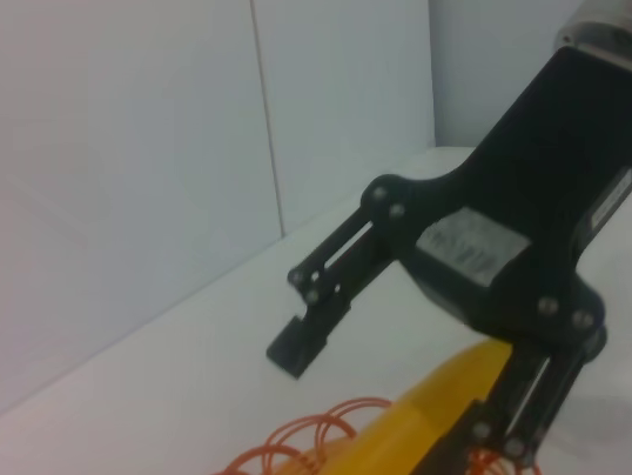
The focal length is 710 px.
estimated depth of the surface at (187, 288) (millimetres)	592
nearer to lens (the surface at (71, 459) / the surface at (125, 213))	surface at (71, 459)
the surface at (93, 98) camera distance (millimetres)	484
